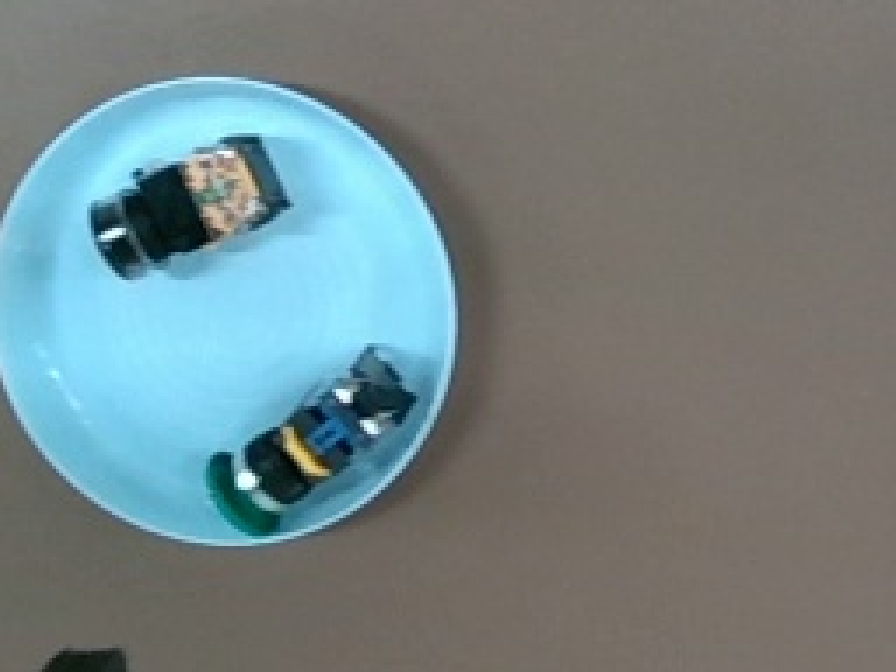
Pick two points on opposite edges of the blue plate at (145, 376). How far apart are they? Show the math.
Real size ≈ 18.3 cm
Opposite edges: (224, 78), (224, 544)
Size in pixels = 544 − 78 = 466 px
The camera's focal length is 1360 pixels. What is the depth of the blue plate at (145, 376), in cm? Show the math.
Depth = focal length × real size / size in pixels = 1360 × 18.3 / 466 = 53.4 cm
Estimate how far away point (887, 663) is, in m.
0.538
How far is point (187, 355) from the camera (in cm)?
54.3
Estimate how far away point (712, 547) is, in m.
0.538
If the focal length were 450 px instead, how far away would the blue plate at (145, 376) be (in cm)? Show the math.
Depth = focal length × real size / size in pixels = 450 × 18.3 / 466 = 17.7 cm
